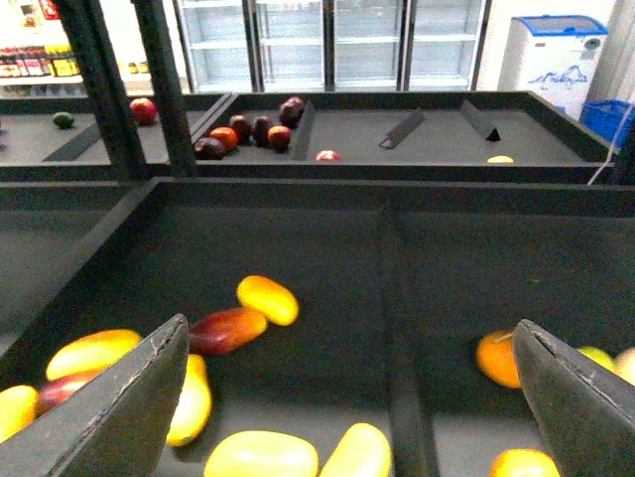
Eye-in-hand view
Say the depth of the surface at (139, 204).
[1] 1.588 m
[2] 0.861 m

2

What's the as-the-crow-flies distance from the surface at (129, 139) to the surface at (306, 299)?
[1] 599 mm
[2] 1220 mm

1

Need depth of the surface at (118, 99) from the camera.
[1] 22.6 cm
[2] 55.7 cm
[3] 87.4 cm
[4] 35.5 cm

3

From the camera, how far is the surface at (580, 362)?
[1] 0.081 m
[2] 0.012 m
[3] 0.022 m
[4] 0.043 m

1

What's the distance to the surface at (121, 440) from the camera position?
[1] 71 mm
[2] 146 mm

1

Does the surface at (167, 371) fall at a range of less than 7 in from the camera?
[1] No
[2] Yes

2

